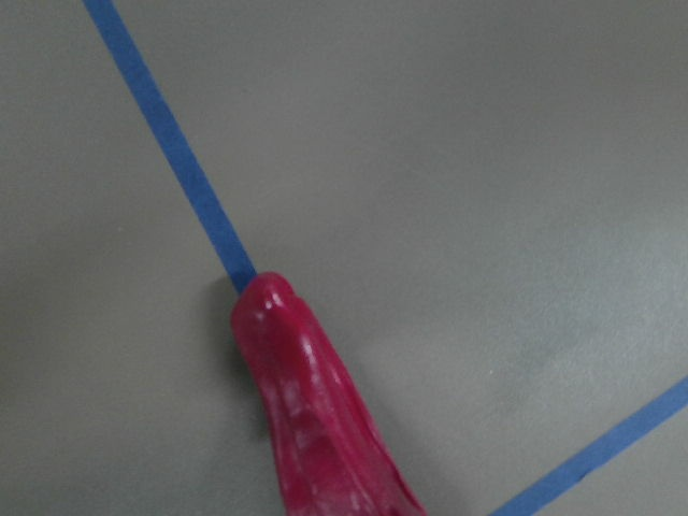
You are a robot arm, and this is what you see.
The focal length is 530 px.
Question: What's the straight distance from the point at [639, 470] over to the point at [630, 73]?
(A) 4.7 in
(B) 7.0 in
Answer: B

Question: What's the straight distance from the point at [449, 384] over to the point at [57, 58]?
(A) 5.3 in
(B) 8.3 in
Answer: B

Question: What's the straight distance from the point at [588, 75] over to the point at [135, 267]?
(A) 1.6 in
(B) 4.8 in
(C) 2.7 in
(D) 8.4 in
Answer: D

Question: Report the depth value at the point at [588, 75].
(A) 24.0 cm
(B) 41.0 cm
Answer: A

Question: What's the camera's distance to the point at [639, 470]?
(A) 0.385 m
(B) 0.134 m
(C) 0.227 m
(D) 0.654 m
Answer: C

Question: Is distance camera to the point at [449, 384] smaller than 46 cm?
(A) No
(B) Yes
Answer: B

